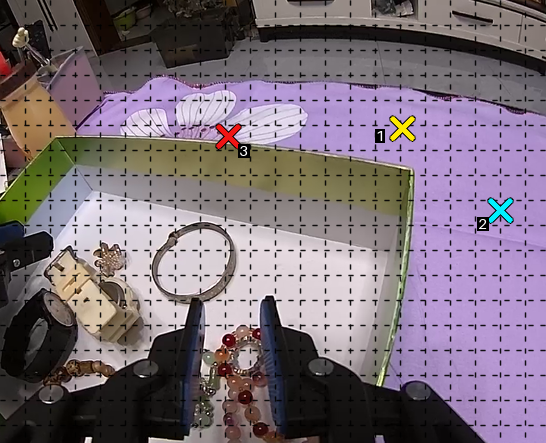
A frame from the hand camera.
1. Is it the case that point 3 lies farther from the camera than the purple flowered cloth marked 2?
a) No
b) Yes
b
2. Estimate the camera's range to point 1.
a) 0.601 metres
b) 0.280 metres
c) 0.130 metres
b
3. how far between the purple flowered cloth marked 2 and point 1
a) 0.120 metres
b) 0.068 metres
a
